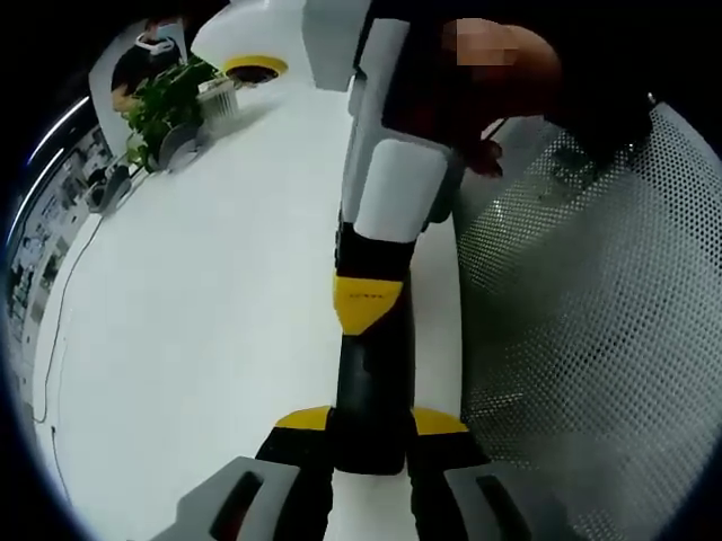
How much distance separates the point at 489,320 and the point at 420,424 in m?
0.084

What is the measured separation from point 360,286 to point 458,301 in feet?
0.280

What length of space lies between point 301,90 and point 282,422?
81.5 centimetres

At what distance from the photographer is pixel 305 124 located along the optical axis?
0.327 metres

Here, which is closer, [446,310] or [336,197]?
[446,310]

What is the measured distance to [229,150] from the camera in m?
0.302

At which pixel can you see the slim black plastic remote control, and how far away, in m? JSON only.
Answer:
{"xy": [369, 373], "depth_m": 0.120}

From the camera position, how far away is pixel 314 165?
9.65 inches

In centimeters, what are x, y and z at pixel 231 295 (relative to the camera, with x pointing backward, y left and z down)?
(-15.9, 10.7, 0.5)

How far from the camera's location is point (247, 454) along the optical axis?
0.103 meters

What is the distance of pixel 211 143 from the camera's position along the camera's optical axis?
13.41 inches

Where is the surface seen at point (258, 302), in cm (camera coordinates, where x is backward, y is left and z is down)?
(-15.6, 8.1, 1.0)

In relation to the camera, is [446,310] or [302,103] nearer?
[446,310]

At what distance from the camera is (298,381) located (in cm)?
12.9

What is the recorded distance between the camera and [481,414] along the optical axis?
11.6cm

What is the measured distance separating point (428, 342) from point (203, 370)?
155 mm

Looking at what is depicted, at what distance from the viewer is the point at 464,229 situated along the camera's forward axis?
0.184 m

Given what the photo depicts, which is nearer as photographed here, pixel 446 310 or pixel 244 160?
pixel 446 310
